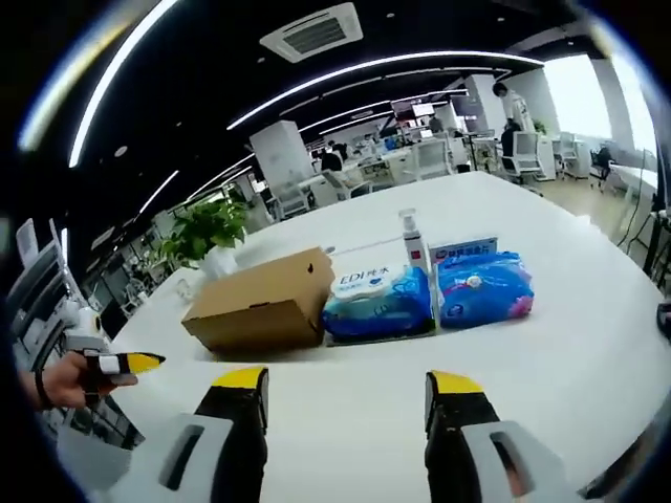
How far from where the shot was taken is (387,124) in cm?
512.9

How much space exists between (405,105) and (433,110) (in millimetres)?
437

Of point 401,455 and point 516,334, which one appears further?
point 516,334

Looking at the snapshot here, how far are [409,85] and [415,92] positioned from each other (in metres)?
0.34

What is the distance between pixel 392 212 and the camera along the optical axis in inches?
27.98

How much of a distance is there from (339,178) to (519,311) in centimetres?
254.8

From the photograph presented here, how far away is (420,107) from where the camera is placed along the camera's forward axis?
2.51m

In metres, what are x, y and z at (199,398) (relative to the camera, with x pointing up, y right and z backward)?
(-0.223, -0.256, -0.274)

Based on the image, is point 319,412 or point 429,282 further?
point 429,282

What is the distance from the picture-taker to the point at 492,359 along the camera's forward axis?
0.19 metres

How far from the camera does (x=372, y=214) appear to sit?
763mm

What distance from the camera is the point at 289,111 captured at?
432.5cm

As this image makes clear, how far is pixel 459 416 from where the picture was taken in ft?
0.20

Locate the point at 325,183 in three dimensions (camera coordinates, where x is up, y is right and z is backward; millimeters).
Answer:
(1290, -320, -3110)

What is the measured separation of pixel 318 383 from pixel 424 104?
11.927ft

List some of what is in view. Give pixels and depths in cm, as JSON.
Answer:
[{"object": "bottle", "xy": [412, 241], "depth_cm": 33.0}]

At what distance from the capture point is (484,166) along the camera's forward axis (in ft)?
9.82

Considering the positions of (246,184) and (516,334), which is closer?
(516,334)
